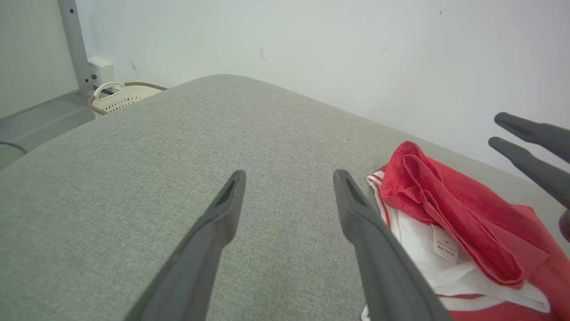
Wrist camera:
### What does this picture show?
A close view over a grey surface shows dark gripper fingers, a pile of red and white fabric on the right, and a pale basket in the back left corner.

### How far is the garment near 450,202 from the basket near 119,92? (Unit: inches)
Approximately 33.1 inches

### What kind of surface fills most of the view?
It is a flat, grey surface with a fabric-like texture.

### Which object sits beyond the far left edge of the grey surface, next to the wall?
A pale basket

